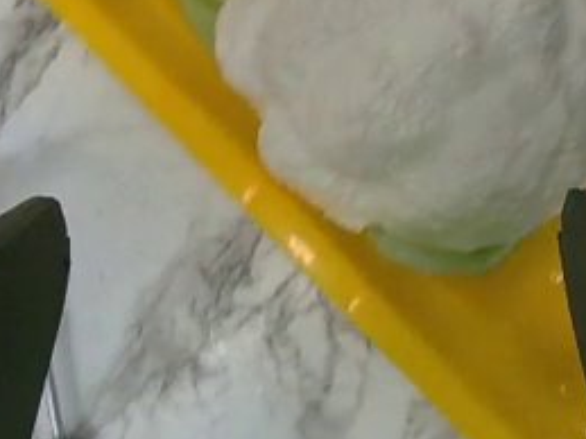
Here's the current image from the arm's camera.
Pixel [578, 374] from pixel [505, 222], distance in mm? Format: JSON
=> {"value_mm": 89}
Not the pixel distance, the real one: how far is pixel [109, 127] from pixel [195, 222] in mm? Format: JSON
=> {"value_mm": 50}
how much further is pixel [159, 315] than pixel [505, 222] from the cam
Use mm. Format: JSON
=> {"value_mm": 105}
Report the depth value at pixel [578, 374]. Use mm. Format: JSON
=> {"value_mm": 297}
Find the depth of pixel [64, 326]. Use mm. Format: JSON
=> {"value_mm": 349}
depth from camera for pixel [134, 435]
Use mm. Format: JSON
=> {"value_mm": 343}
